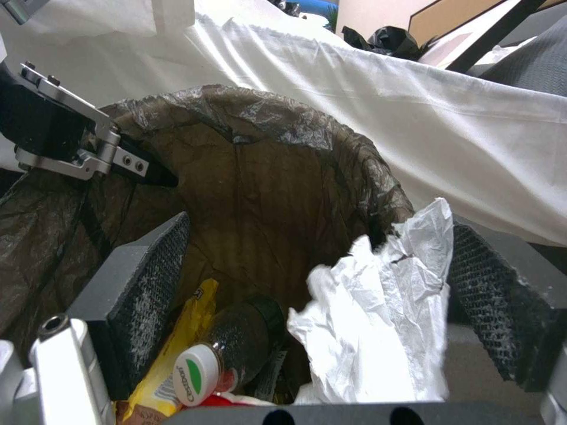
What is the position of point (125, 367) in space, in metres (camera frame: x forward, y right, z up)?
(0.076, -0.043, -0.032)

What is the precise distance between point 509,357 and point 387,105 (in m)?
0.409

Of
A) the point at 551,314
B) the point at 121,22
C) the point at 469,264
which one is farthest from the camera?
the point at 121,22

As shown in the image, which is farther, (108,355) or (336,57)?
(336,57)

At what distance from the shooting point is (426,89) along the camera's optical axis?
45.1 cm

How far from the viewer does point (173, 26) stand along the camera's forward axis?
37.5 centimetres

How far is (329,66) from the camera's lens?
1.445 ft

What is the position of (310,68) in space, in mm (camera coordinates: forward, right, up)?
(439, 40, 165)

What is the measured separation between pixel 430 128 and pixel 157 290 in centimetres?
46.6

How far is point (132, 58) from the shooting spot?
0.419m

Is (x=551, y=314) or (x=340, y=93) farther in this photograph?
(x=340, y=93)

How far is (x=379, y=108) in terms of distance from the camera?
447 mm

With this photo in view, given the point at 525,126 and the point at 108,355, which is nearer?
the point at 108,355

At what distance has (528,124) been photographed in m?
0.464

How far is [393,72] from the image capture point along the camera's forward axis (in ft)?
1.461

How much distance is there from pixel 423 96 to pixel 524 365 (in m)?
0.438

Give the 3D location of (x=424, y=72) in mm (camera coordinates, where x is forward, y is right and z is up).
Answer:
(452, 222, 164)

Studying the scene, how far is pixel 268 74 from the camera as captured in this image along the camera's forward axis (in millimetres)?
430

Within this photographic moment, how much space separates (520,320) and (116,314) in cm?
10.6

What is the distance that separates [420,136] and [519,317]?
1.379 ft

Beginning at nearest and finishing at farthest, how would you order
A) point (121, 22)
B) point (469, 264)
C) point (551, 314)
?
point (551, 314) → point (469, 264) → point (121, 22)

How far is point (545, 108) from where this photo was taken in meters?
0.468
